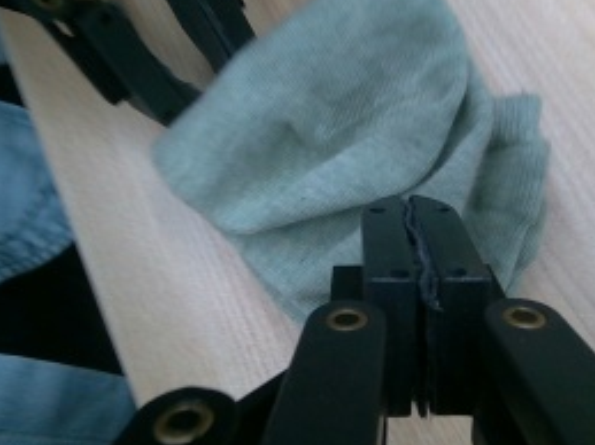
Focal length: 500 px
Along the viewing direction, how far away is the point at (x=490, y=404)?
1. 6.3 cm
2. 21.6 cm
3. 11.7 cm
1
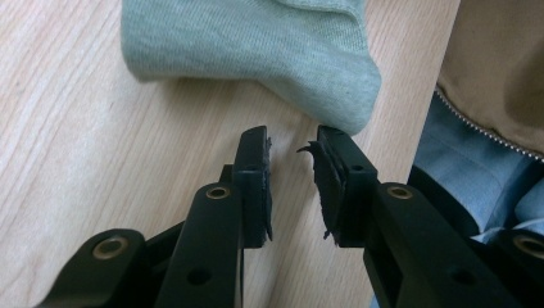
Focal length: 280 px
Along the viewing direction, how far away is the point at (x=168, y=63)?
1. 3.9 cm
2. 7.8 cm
2
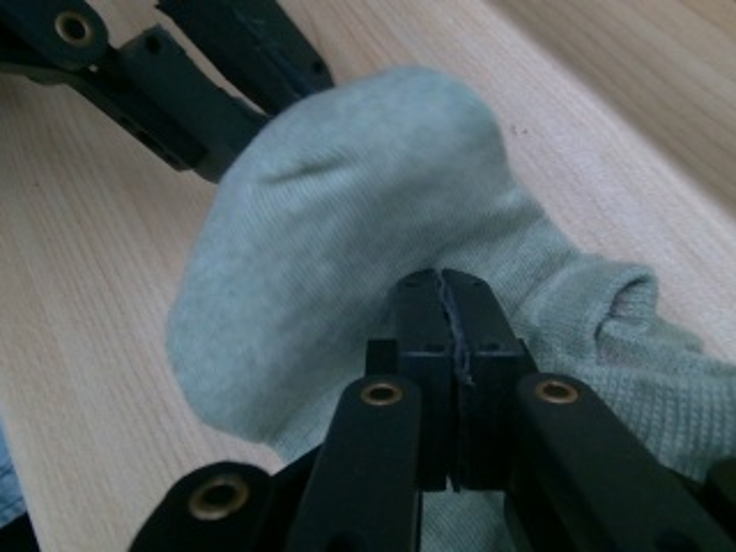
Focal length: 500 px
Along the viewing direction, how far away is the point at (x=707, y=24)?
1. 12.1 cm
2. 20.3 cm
1
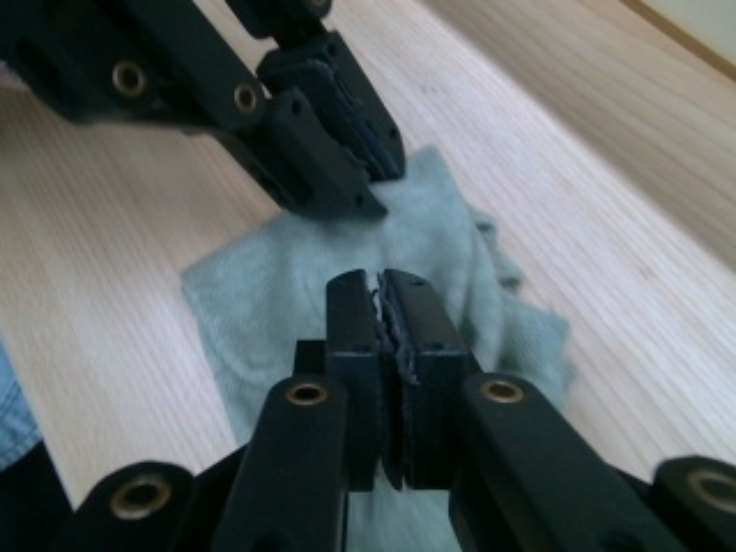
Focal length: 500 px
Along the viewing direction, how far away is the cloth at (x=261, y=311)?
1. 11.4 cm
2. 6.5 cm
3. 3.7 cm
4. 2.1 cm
1
